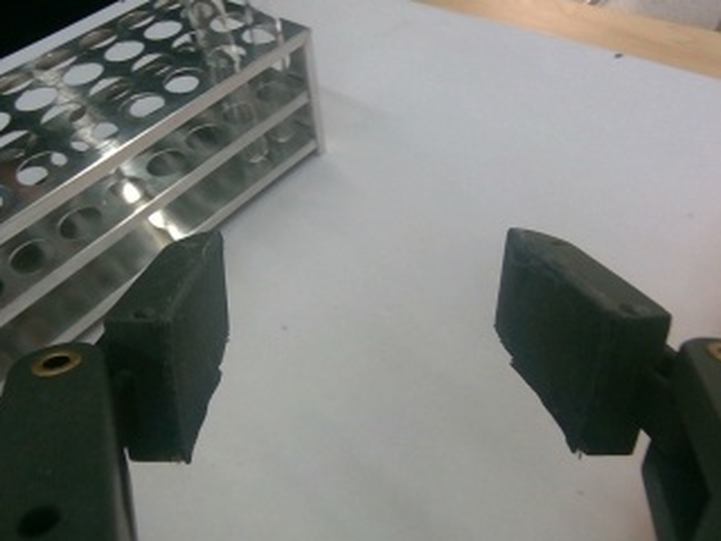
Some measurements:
What's the distance from my viewpoint to pixel (70,89) (m)? Leave out the unit.
0.208
How far do you reckon pixel (426,73) is from the metal rack at (21,170) (m)? Leave out the unit.
0.250
Depth estimate for pixel (559,451), please. (Unit: m) Leave out the unit.
0.178
